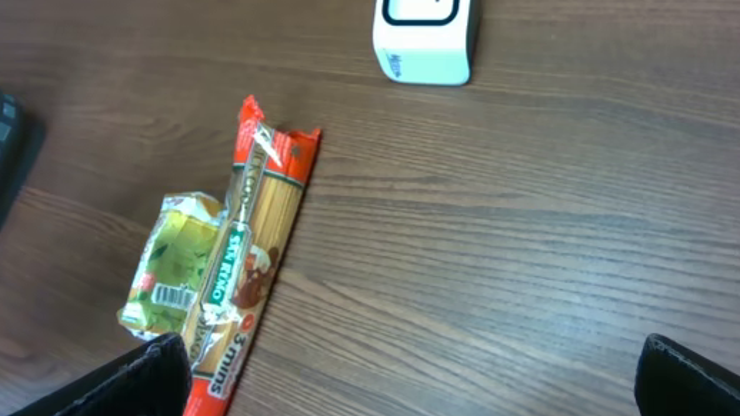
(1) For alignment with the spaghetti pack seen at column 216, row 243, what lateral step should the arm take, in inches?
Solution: Left 6.9 inches
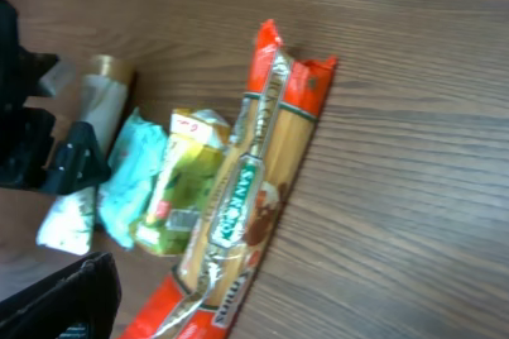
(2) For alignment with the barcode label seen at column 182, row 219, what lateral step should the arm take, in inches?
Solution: Left 4.9 inches
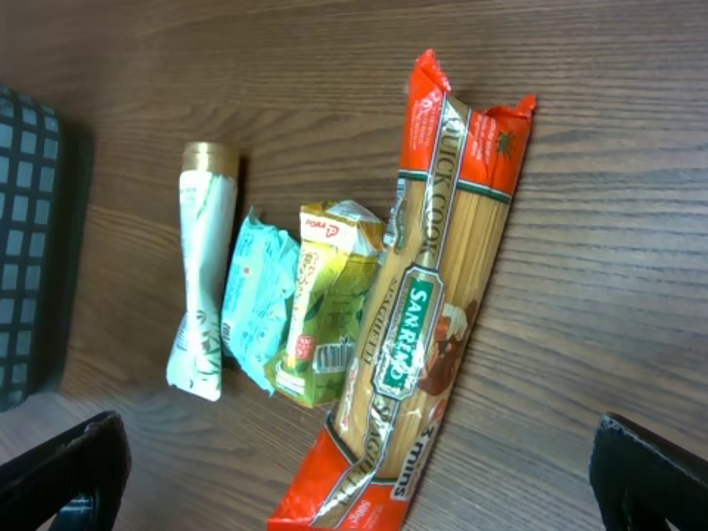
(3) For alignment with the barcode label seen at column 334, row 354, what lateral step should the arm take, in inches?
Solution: Left 0.7 inches
